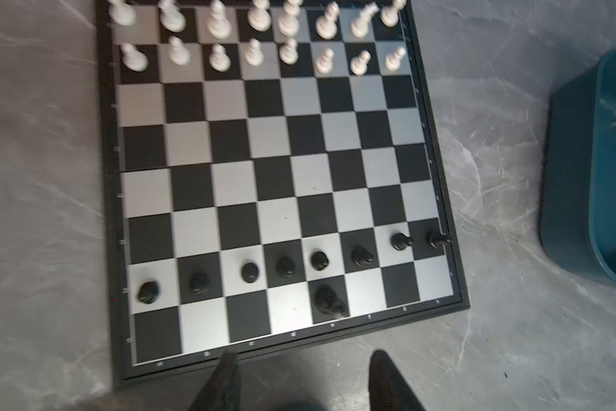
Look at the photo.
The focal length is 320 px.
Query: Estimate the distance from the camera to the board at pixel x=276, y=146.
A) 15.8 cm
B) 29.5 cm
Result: B
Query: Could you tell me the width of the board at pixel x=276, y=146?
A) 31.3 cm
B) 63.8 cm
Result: A
